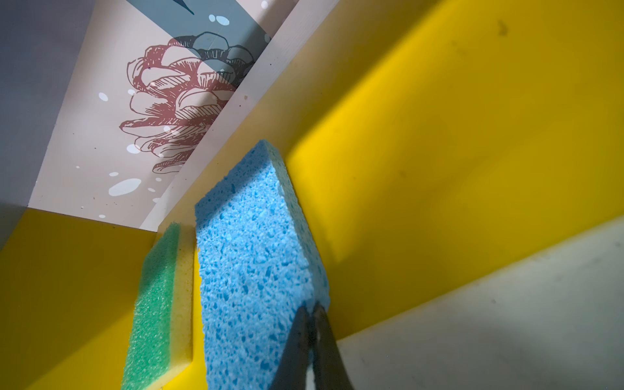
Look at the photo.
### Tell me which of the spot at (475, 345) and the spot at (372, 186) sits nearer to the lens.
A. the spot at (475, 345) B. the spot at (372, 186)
A. the spot at (475, 345)

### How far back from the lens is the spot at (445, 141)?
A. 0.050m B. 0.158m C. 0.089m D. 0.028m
C. 0.089m

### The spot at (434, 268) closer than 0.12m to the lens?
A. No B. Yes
B. Yes

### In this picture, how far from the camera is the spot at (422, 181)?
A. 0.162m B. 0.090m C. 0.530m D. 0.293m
B. 0.090m

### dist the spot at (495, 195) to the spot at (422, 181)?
0.023m

